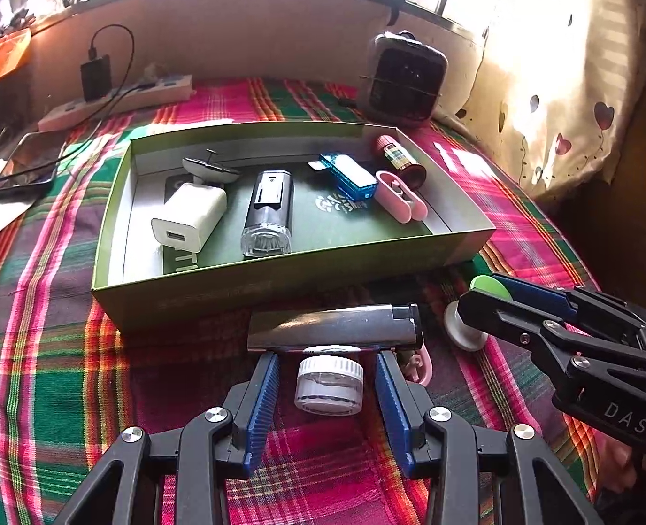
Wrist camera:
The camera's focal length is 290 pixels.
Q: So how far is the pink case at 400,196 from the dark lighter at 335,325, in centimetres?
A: 12.4 cm.
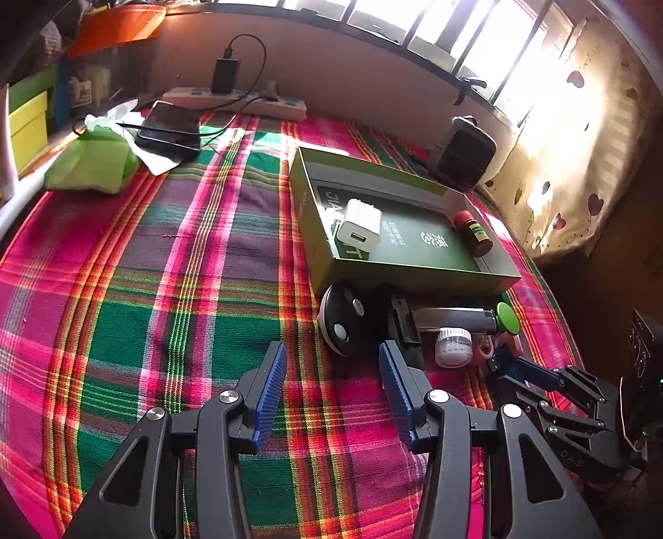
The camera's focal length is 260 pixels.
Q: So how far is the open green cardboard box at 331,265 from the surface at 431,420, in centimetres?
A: 9.7 cm.
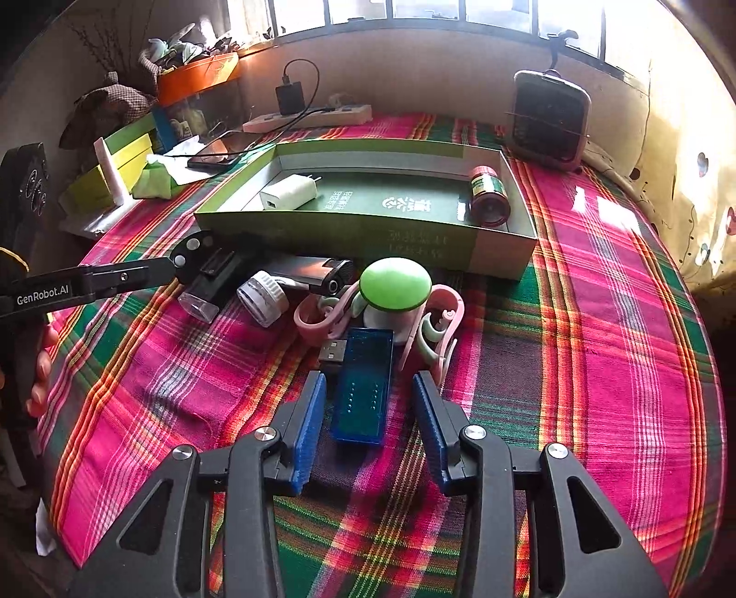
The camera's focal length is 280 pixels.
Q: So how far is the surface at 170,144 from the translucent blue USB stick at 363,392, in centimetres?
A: 74.1 cm.
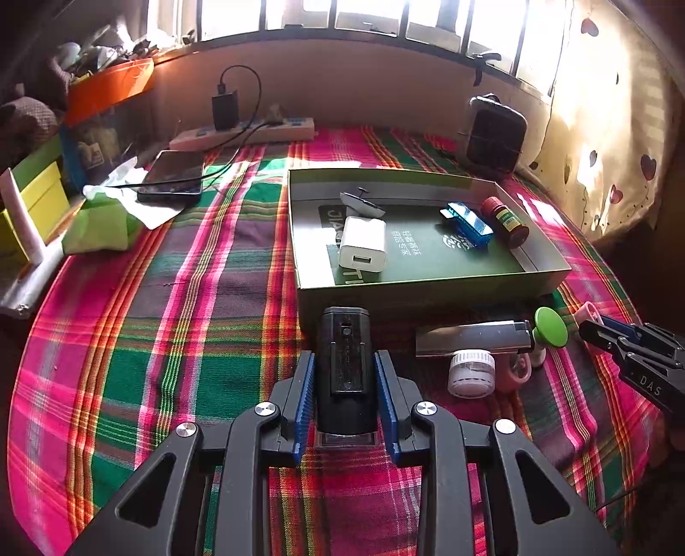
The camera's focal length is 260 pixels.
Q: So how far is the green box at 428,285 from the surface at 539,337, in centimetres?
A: 8.8 cm.
